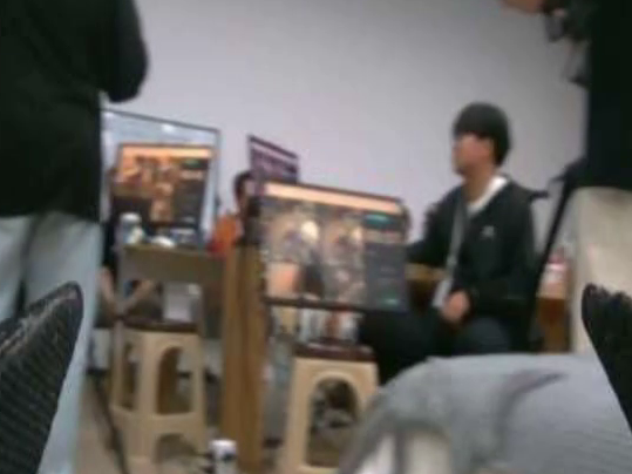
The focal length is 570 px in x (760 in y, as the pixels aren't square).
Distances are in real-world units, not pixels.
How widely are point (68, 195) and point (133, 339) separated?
36.34 inches

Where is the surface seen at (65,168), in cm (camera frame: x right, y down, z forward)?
(-68.8, -14.1, 153.8)

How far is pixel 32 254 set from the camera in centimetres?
159.4

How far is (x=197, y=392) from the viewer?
97.77 inches

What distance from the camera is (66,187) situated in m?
1.557

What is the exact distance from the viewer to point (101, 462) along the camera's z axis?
2.184 meters

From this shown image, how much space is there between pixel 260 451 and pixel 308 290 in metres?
0.582

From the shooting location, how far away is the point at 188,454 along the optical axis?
8.140 feet

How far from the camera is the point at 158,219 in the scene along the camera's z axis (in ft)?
9.558

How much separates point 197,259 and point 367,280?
1.070 meters

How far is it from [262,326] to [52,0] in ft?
3.820

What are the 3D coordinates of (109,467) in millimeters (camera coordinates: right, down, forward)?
(-814, 684, 2166)

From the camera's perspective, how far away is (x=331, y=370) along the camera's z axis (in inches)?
74.06

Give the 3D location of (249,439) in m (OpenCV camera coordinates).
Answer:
(-0.267, 0.610, 2.240)

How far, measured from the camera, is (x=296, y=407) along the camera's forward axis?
6.099 ft

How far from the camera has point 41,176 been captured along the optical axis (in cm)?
150.2
